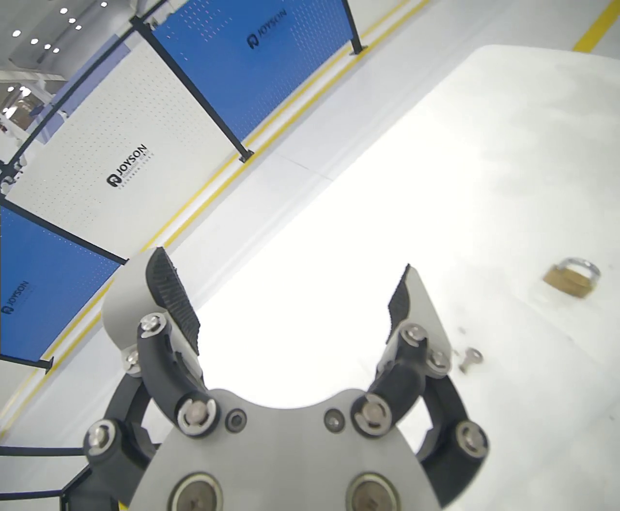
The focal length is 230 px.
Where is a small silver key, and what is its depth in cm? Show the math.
Pixel: (472, 355)
Edges: (459, 365), (479, 352)
Apparent span = sqrt((479 - 459)^2 + (365 - 352)^2) = 24 px
Physical span ≈ 2.9 cm
Distance = focal length * physical span / apparent span = 230 * 2.9 / 24 = 27.8 cm
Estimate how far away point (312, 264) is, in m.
0.443
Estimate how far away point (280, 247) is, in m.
0.505
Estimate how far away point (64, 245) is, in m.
1.789
